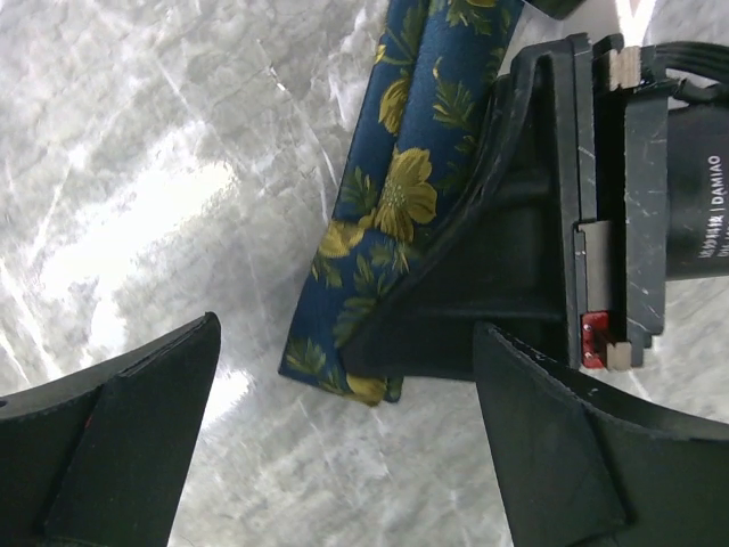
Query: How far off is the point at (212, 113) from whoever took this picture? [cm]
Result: 18
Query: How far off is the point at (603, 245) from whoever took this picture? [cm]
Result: 13
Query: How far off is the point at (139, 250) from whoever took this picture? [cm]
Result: 18
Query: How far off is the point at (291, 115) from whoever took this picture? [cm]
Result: 18
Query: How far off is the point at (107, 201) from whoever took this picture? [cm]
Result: 17
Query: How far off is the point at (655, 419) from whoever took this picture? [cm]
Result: 7
